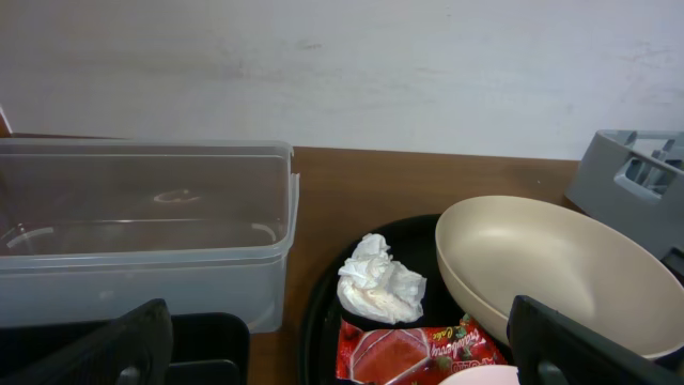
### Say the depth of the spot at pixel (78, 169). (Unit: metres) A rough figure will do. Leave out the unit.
0.36

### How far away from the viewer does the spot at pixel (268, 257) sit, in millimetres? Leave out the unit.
222

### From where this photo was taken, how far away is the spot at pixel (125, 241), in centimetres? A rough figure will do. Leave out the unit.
37

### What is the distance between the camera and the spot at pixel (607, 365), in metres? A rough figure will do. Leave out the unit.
0.06

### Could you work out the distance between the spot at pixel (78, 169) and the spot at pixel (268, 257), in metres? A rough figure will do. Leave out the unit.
0.27

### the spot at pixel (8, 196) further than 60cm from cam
no

